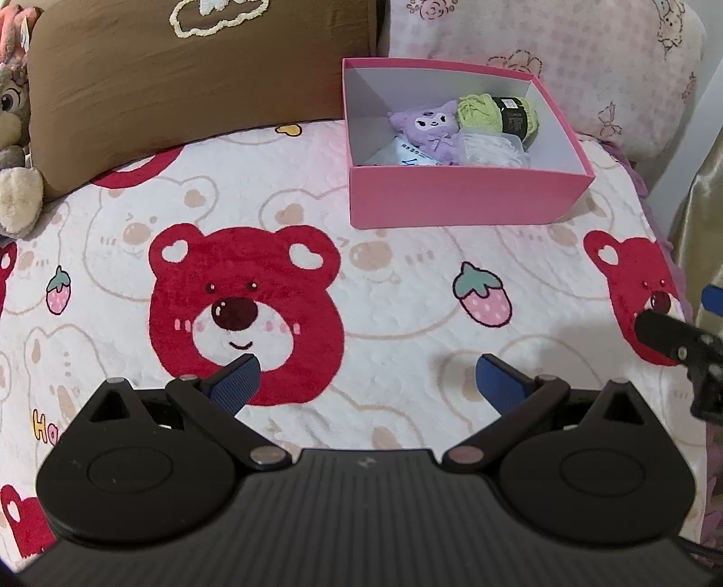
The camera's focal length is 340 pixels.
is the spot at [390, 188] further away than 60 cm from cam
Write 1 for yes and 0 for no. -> 0
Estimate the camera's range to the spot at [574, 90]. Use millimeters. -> 395 mm
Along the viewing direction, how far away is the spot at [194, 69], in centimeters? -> 33.2 cm
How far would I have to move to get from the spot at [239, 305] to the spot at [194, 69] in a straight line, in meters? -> 0.312 m
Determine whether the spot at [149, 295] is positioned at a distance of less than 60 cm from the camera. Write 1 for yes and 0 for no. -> 1
